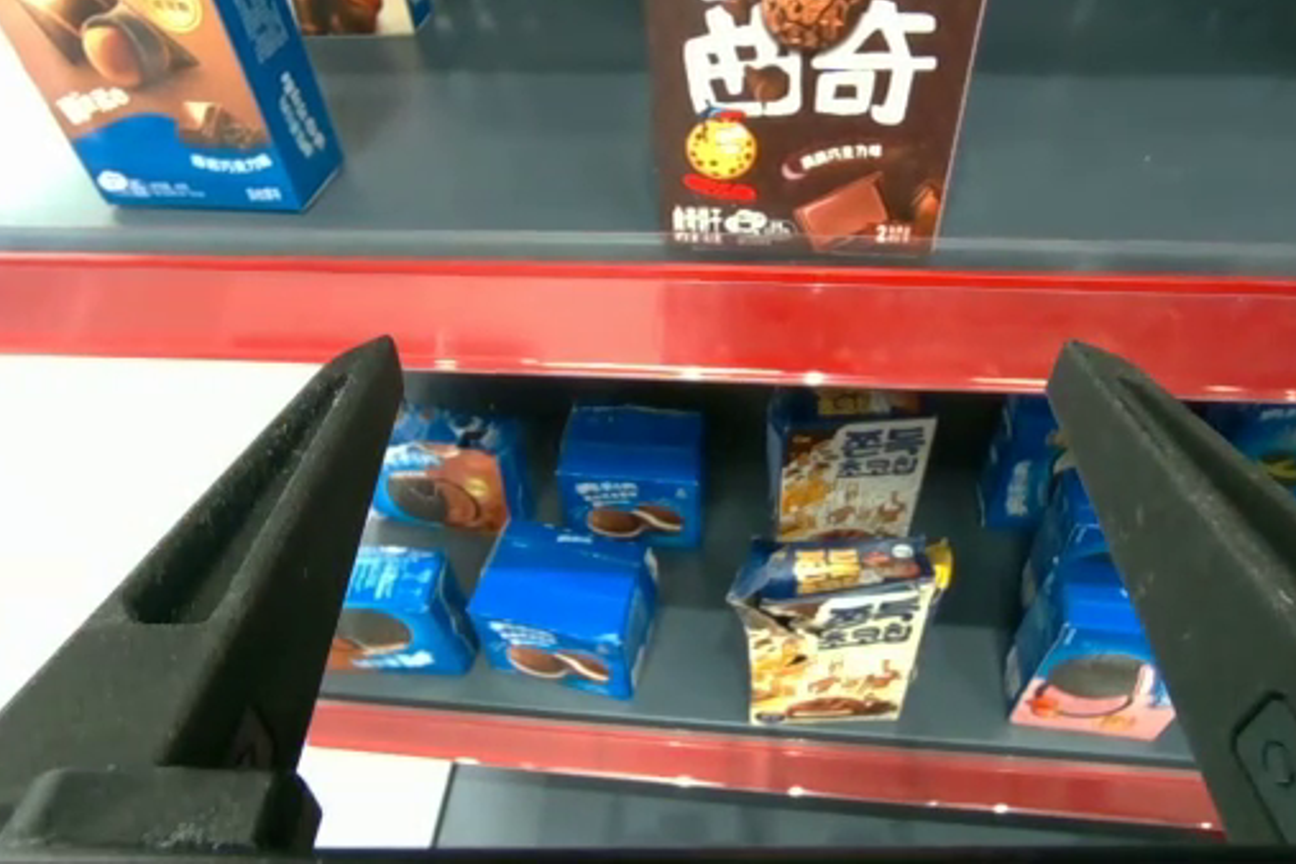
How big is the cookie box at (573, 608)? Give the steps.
Real size ≈ 11.8 cm
Endpoints: (478, 587), (650, 625)
Size in the image = √((650 − 478)² + (625 − 587)²) = 176 px
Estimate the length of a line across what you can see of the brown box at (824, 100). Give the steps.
Real size ≈ 8.8 cm
Endpoints: (653, 100), (962, 100)
Size in the image = 962 − 653 = 309 px
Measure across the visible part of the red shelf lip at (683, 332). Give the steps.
Real size ≈ 4.0 cm
Endpoints: (682, 376), (685, 264)
Size in the image = √((685 − 682)² + (376 − 264)²) = 112 px
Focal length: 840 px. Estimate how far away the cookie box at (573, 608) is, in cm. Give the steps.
Depth = focal length × real size / size in the image = 840 × 11.8 / 176 = 56.3 cm
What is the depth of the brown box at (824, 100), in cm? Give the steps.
Depth = focal length × real size / size in the image = 840 × 8.8 / 309 = 23.9 cm
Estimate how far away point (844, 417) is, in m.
0.545
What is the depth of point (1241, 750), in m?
0.084
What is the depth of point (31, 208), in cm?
32.0
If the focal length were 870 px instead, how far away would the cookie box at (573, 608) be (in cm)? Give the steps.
Depth = focal length × real size / size in the image = 870 × 11.8 / 176 = 58.3 cm
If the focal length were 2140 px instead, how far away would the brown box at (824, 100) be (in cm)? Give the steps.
Depth = focal length × real size / size in the image = 2140 × 8.8 / 309 = 60.9 cm
